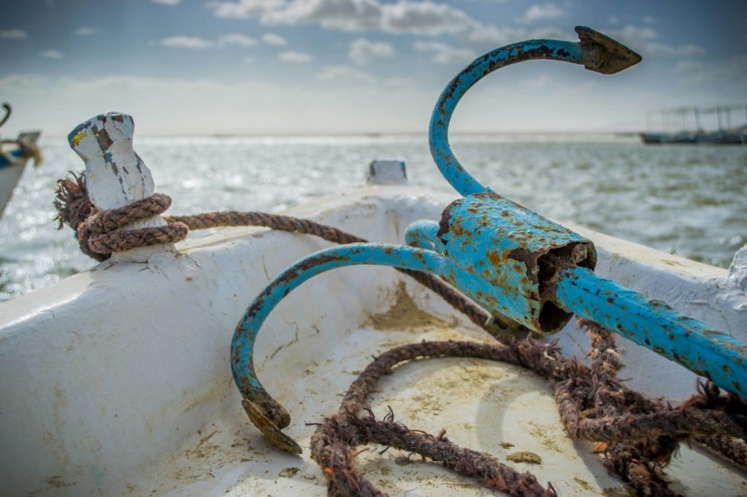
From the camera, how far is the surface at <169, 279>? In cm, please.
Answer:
92.6
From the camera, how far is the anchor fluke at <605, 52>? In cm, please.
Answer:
82.2
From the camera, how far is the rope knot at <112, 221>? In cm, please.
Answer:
90.7
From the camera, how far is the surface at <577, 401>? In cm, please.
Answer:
90.2
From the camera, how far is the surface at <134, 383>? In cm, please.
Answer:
84.6
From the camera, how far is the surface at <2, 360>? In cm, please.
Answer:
75.0
